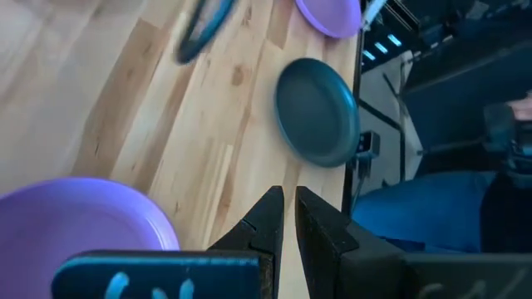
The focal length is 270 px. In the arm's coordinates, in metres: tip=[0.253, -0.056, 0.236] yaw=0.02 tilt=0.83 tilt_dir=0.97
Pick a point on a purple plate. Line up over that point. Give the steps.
Purple plate: pixel (79, 220)
Where the gripper would land: (166, 221)
Offset right in the image ≈ -0.081 m
Offset up in the image ≈ 0.001 m
Image right, in the arm's axes = (cos(yaw), sin(yaw)) = (cos(0.02), sin(0.02)) = (1.000, 0.020)
Image up, in the arm's axes = (-sin(yaw), cos(yaw)) = (-0.020, 1.000)
Move = offset right · image right + offset up · image up = -0.081 · (1.000, 0.020) + 0.001 · (-0.020, 1.000) = (-0.081, -0.001) m
Goal = tip + move = (0.253, -0.056) + (-0.081, -0.001) = (0.172, -0.057) m
Length of the move = √((-0.081)² + (-0.001)²) = 0.081 m
Lined up already (within 0.02 m)? 0.081 ≥ 0.02, so no
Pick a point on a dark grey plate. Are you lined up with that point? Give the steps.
Dark grey plate: pixel (317, 112)
Where the gripper would land: (166, 221)
Offset right in the image ≈ 0.248 m
Offset up in the image ≈ 0.201 m
Image right, in the arm's axes = (cos(yaw), sin(yaw)) = (cos(0.02), sin(0.02)) = (1.000, 0.020)
Image up, in the arm's axes = (-sin(yaw), cos(yaw)) = (-0.020, 1.000)
Move = offset right · image right + offset up · image up = 0.248 · (1.000, 0.020) + 0.201 · (-0.020, 1.000) = (0.244, 0.206) m
Goal = tip + move = (0.253, -0.056) + (0.244, 0.206) = (0.497, 0.150) m
Length of the move = √(0.244² + 0.206²) = 0.319 m
Lined up (within 0.02 m)? 0.319 ≥ 0.02, so no
